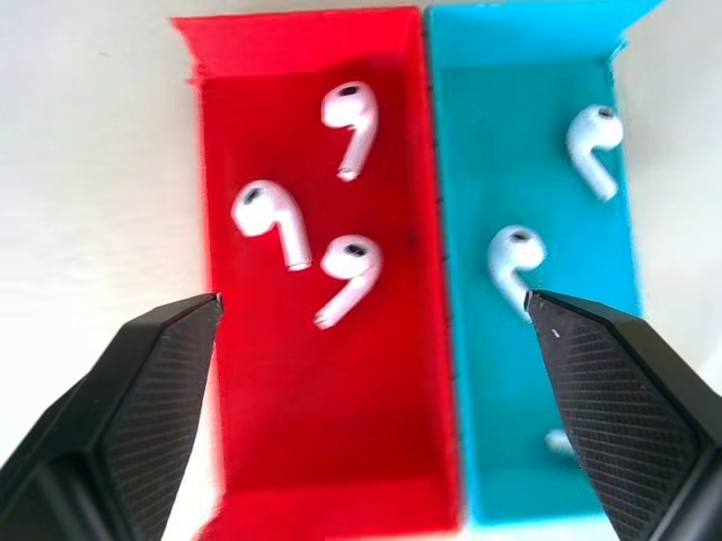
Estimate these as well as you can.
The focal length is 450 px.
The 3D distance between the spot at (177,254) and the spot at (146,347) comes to 5.3 in.
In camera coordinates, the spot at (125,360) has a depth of 2.6 in.
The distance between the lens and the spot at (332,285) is 7.5 in.
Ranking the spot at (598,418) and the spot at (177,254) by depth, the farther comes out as the spot at (177,254).
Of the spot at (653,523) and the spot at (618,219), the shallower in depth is the spot at (653,523).
